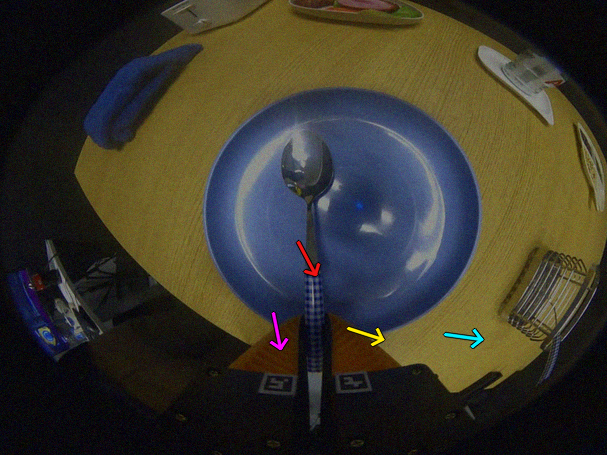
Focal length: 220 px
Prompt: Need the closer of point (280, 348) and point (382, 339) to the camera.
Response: point (280, 348)

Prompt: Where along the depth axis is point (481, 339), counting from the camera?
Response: 0.148 m

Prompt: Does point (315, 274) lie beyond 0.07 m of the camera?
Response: yep

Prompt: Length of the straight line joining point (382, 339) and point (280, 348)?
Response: 0.130 m

